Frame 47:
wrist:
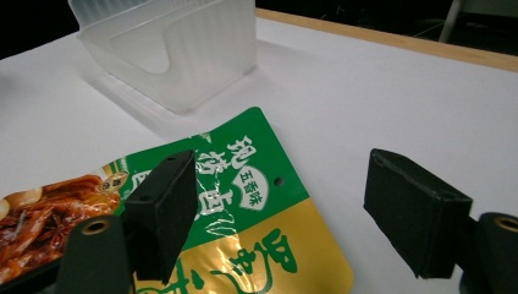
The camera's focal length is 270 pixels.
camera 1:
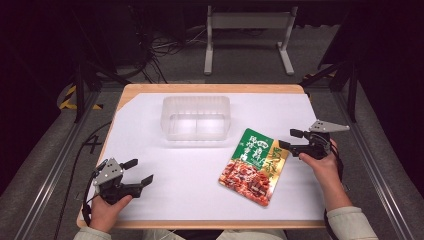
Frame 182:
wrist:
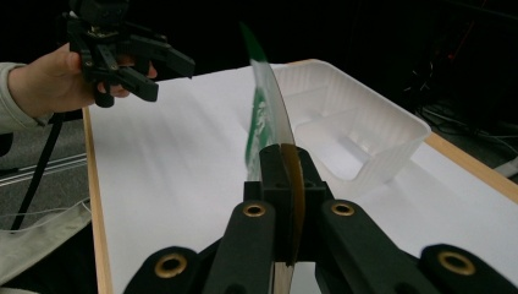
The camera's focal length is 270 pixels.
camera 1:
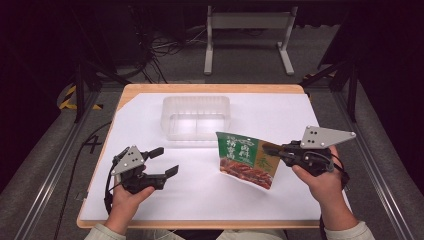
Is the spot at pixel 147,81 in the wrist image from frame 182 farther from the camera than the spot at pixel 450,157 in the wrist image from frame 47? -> yes
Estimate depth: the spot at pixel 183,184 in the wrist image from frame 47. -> 8.2cm
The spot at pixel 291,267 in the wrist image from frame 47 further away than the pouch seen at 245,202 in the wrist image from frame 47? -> no
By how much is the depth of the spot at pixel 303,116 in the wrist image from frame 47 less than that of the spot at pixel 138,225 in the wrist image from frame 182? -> 5.6cm
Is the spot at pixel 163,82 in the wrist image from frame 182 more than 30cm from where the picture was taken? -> yes
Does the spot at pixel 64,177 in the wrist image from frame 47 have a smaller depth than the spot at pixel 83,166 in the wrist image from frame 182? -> yes
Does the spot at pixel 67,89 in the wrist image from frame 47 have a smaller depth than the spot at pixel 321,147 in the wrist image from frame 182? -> yes
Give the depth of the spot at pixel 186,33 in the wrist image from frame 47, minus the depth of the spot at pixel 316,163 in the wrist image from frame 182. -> -11.6cm
